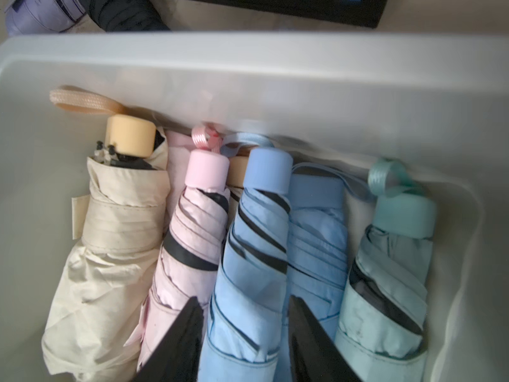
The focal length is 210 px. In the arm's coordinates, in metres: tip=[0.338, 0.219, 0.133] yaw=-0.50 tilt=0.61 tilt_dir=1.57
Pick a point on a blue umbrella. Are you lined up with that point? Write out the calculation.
Blue umbrella: pixel (240, 348)
Going straight down, the gripper lands at: (259, 291)
Error right in the picture ≈ -0.009 m
Error up in the picture ≈ -0.028 m
Picture right, in the arm's axes = (cos(yaw), sin(yaw)) = (cos(-0.50), sin(-0.50)) = (0.878, -0.479)
Picture up, in the arm's axes = (-sin(yaw), cos(yaw)) = (0.479, 0.878)
Move = error right * picture right + error up * picture up = -0.009 * (0.878, -0.479) + (-0.028) * (0.479, 0.878) = (-0.021, -0.020) m
New position = tip + move = (0.338, 0.219) + (-0.021, -0.020) = (0.317, 0.199) m
Length of the move = sqrt((-0.021)^2 + (-0.020)^2) = 0.029 m
Lined up (within 0.02 m)? 0.029 >= 0.02, so no
